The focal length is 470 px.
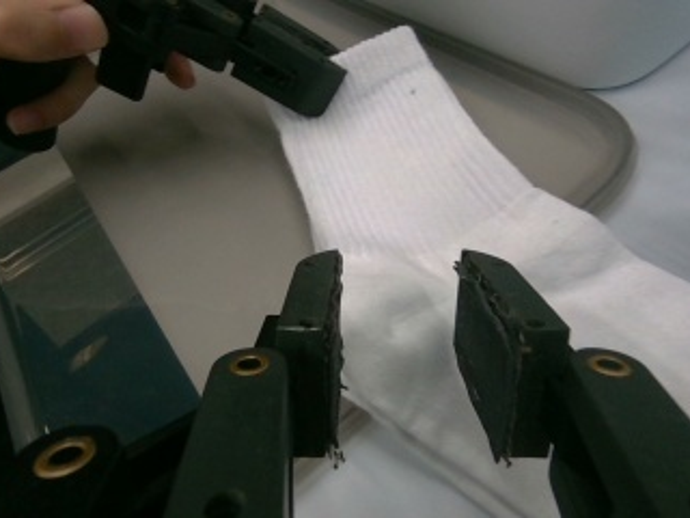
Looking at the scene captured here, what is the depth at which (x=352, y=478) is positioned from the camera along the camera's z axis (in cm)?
12.7

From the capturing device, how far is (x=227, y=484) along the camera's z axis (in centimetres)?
5.0

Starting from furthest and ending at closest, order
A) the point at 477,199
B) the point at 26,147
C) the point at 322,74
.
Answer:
the point at 26,147
the point at 322,74
the point at 477,199

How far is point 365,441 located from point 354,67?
0.140 metres

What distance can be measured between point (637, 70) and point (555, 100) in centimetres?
3.2

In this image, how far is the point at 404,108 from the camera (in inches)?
7.17

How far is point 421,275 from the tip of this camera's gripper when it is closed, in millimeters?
21

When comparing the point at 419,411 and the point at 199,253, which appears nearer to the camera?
the point at 419,411

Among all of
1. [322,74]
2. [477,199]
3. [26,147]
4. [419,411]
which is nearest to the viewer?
[419,411]

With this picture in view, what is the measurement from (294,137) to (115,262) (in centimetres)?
8.8

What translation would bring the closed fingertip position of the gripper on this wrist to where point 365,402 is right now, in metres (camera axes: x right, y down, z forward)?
(-0.007, 0.028, 0.001)

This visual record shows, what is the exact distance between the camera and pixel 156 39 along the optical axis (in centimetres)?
16.7

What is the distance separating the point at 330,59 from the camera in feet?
0.618

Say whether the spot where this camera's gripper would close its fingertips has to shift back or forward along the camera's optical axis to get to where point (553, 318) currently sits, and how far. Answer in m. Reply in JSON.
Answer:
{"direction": "back", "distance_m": 0.040}

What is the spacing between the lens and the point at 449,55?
227 millimetres

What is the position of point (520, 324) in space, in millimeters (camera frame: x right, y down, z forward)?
(27, 10, 71)

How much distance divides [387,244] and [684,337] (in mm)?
80

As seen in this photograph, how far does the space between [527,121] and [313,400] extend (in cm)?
15.9

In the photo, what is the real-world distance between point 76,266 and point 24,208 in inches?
2.32

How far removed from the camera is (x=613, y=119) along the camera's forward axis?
6.88 inches

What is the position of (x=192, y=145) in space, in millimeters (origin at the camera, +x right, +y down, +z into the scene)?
(-73, -55, 229)

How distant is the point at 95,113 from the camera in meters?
0.266

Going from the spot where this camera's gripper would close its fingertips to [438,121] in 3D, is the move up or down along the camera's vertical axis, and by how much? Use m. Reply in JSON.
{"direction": "up", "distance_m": 0.058}

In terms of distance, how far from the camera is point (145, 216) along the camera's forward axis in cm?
20.5

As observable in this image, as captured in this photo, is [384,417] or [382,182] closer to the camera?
[384,417]

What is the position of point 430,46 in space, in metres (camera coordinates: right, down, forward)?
(0.043, -0.107, 0.234)

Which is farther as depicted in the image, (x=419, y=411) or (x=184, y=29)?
(x=184, y=29)
